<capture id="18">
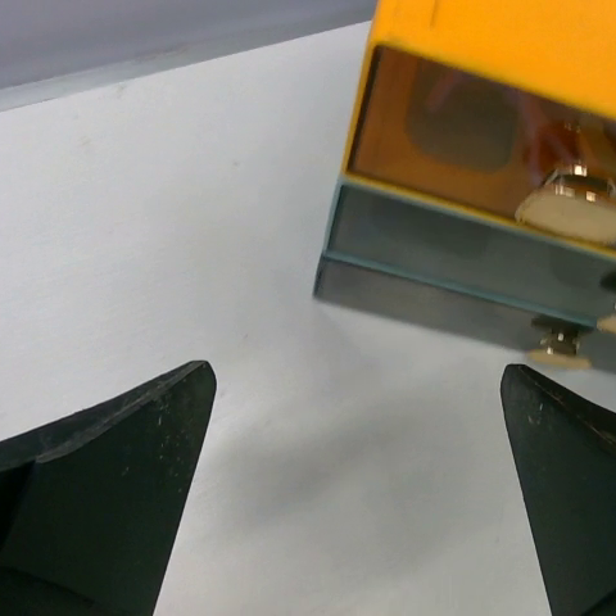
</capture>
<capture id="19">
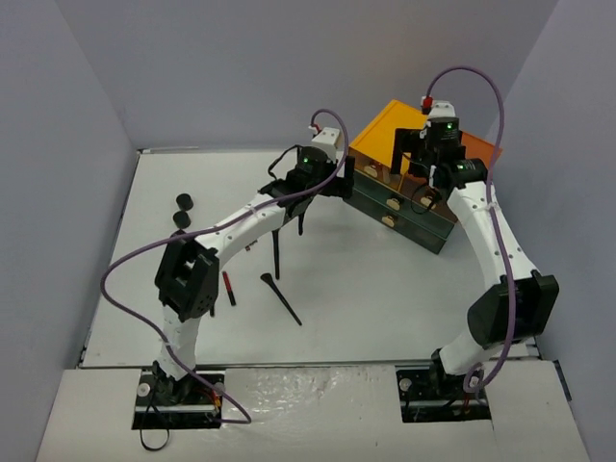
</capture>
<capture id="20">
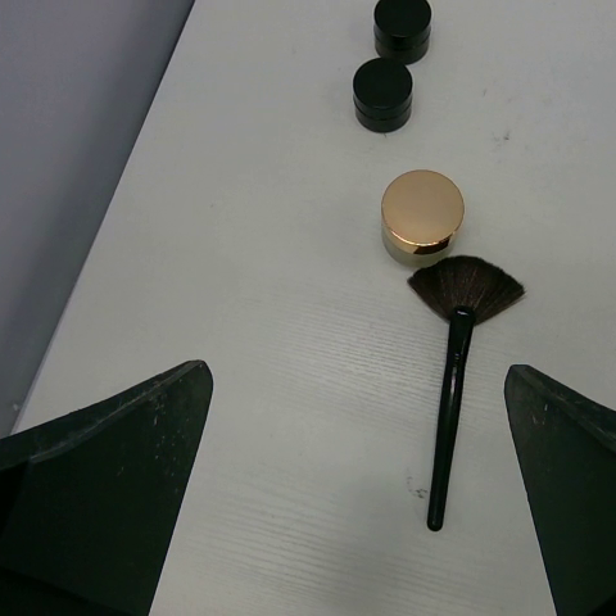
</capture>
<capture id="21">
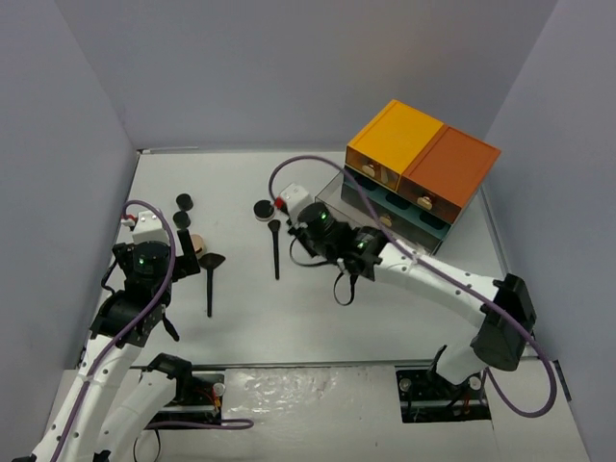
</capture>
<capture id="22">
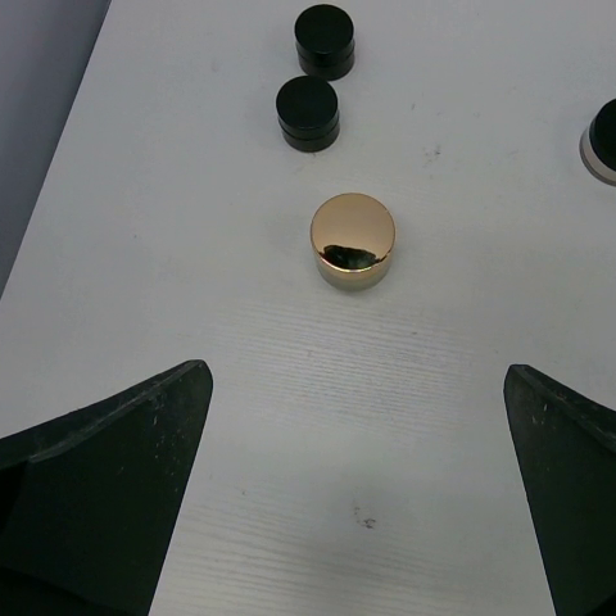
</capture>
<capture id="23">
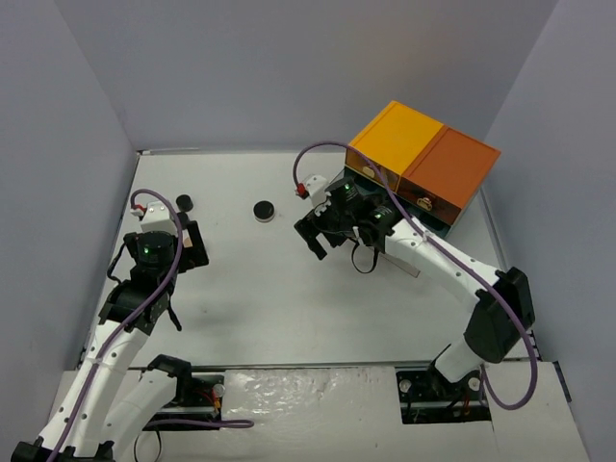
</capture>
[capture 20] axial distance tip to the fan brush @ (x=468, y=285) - 0.160 metres.
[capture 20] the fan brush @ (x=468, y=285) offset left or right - Right by 0.070 metres.
